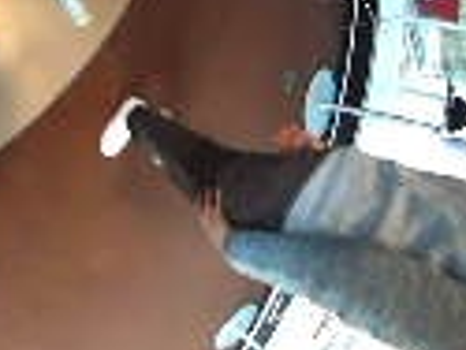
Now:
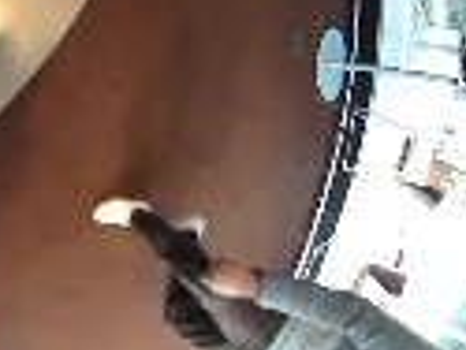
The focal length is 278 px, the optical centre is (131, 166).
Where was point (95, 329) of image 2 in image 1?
[66, 344]
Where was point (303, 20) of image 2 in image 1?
[298, 61]
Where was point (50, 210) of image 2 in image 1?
[34, 222]
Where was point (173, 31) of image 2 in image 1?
[171, 60]
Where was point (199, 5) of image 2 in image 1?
[199, 38]
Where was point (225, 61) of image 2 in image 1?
[218, 93]
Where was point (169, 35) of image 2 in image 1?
[167, 64]
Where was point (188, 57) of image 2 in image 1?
[183, 87]
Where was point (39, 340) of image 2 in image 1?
out of view
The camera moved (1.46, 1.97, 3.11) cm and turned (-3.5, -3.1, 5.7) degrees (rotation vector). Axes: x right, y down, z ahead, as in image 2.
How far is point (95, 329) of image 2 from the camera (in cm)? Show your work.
In image 1: (66, 344)
Lens distortion: too large to triangulate
Estimated depth ≈ 151.8 cm
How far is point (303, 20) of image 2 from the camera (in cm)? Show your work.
In image 1: (298, 61)
Lens distortion: too large to triangulate
Estimated depth ≈ 165.2 cm
